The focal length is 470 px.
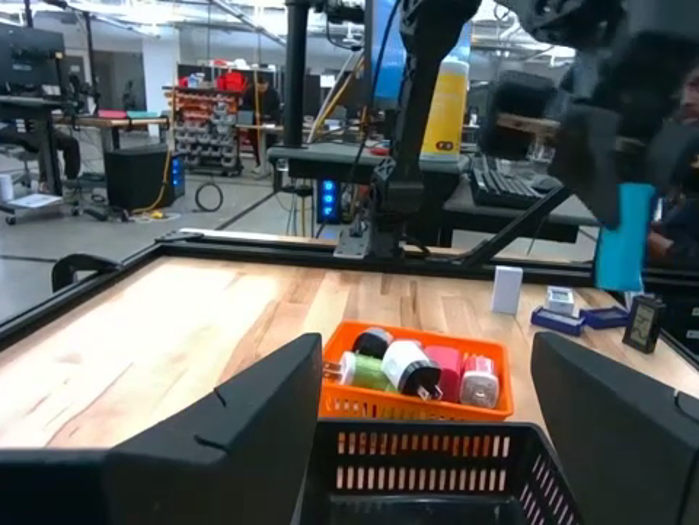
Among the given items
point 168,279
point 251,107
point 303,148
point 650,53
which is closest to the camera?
point 650,53

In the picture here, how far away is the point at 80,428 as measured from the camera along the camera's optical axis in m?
0.375

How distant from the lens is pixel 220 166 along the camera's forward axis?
4466 mm

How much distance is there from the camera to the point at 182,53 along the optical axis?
14.072ft

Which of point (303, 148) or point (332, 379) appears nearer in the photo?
point (332, 379)

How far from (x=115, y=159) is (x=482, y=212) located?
140.63 inches

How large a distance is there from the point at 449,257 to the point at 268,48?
4.082 m

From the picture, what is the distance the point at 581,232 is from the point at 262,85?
379.8cm

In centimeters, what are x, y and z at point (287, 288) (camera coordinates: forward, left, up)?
(67.3, 8.6, -3.6)

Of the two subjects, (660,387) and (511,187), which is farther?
(511,187)

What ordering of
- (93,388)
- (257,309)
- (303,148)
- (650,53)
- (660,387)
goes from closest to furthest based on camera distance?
(660,387)
(650,53)
(93,388)
(257,309)
(303,148)

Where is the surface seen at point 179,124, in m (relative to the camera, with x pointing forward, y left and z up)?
(4.326, 1.502, 1.225)

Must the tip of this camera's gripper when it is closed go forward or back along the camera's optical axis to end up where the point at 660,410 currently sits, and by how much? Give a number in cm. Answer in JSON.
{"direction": "back", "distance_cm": 4.4}

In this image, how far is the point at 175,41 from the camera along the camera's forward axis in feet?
13.968

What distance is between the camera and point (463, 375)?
0.353 metres

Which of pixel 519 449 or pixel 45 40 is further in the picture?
pixel 45 40

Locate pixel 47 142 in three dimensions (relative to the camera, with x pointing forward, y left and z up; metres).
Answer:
(3.904, 2.380, 0.949)

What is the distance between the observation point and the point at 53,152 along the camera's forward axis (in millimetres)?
3961

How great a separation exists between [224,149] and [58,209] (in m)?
1.513

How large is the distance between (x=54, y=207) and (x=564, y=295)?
4.628 meters

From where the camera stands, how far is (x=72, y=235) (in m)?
3.624

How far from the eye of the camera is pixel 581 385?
80mm

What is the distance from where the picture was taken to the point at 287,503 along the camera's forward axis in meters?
0.083

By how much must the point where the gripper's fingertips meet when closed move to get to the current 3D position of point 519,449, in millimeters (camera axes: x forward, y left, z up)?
(196, -94, -105)

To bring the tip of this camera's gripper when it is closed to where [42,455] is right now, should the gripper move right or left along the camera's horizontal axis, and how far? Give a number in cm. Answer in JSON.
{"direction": "left", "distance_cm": 4.2}

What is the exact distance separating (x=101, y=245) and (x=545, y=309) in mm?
3469

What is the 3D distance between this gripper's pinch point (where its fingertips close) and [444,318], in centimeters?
50.3
